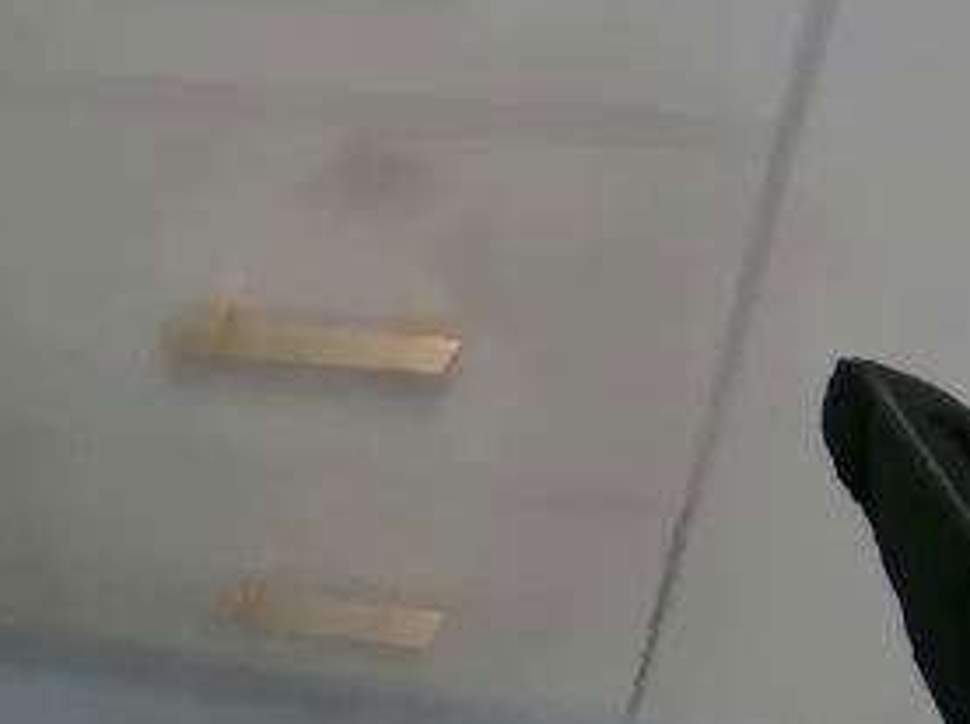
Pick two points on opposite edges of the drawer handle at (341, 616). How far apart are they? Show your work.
Physical size ≈ 14.0 cm
Opposite edges: (229, 598), (436, 632)
Size in the image = √((436 − 229)² + (632 − 598)²) = 210 px
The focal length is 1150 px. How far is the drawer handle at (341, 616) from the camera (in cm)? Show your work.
Depth = focal length × physical size ÷ size in the image = 1150 × 14.0 ÷ 210 = 76.7 cm
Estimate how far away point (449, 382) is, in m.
0.596
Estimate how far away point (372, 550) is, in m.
0.707
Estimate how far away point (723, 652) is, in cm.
71.0
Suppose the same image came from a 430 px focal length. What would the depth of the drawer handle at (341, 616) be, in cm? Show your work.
Depth = focal length × physical size ÷ size in the image = 430 × 14.0 ÷ 210 = 28.7 cm
